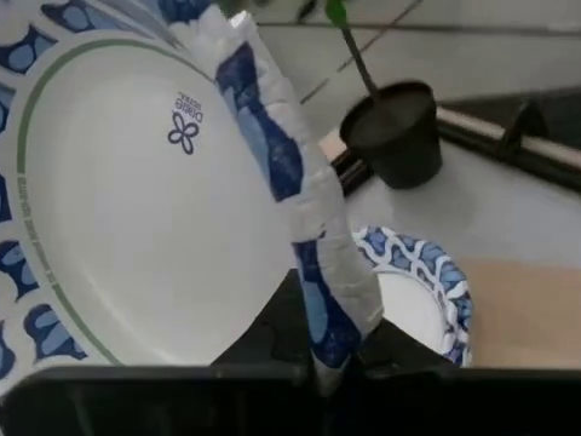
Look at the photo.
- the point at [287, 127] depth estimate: 0.065 m
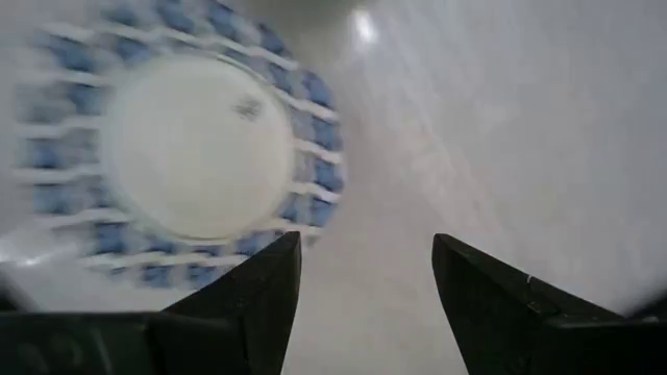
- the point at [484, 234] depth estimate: 0.289 m
